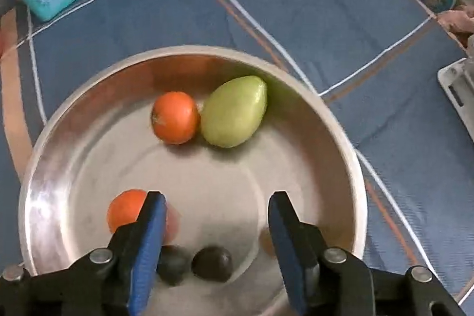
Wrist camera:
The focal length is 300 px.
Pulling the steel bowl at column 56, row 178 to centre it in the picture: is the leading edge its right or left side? Right.
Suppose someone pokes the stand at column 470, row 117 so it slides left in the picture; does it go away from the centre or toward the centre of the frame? Toward the centre.
